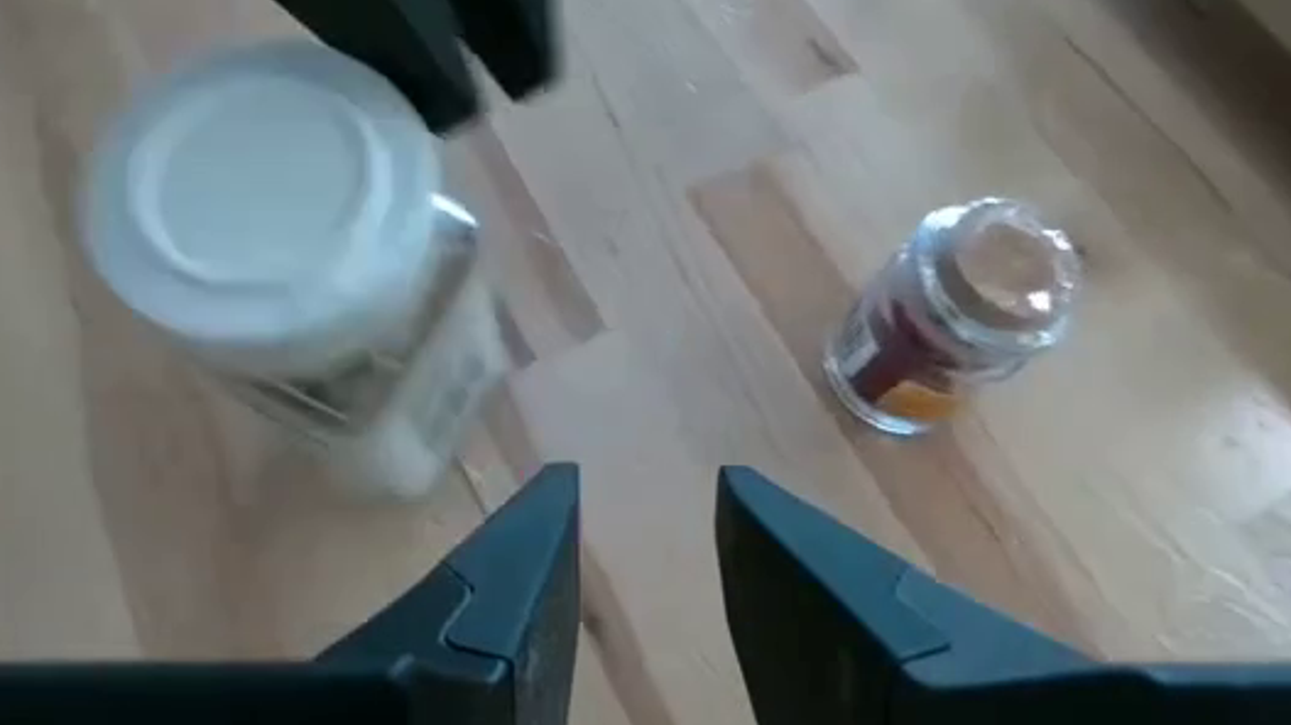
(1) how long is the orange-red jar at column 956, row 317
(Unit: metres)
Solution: 0.07 metres
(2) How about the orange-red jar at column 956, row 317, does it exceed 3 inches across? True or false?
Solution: False
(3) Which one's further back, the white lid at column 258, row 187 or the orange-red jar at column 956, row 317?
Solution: The orange-red jar
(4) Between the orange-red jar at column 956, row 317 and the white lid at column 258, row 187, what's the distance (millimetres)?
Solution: 146 millimetres
